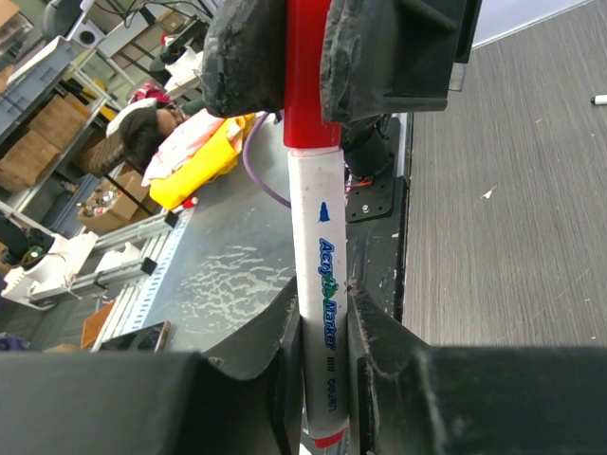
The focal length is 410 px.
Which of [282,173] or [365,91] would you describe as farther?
[282,173]

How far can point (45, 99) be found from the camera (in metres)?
4.009

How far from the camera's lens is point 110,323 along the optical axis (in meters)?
0.781

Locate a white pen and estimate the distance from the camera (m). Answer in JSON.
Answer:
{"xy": [320, 285], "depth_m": 0.105}

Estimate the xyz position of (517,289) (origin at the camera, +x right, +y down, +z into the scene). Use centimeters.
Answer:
(20.6, 6.0, 37.9)

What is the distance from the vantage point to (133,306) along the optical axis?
77.1 cm

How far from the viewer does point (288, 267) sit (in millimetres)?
585

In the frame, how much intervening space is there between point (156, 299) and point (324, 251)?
70.0 centimetres

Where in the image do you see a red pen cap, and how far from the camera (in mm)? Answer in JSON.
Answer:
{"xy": [308, 77], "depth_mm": 82}

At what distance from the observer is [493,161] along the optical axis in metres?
0.489

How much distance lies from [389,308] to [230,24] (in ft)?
1.374

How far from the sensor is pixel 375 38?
7.1 centimetres

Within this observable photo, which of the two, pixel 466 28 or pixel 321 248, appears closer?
pixel 321 248

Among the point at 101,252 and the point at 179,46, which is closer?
the point at 101,252

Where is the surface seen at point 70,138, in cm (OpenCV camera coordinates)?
(-219.8, -84.0, 403.2)

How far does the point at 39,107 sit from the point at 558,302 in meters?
4.636

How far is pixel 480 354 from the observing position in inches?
1.28

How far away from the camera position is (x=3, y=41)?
372.3 centimetres

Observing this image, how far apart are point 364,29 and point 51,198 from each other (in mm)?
4719
